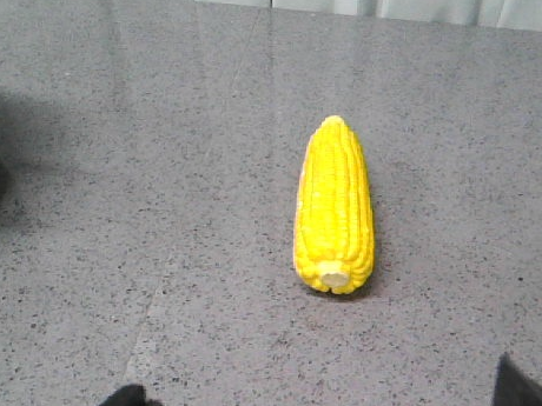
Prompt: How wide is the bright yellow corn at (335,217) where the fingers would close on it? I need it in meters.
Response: 0.047 m.

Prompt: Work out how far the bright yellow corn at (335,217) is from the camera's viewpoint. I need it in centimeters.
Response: 35.9 cm.

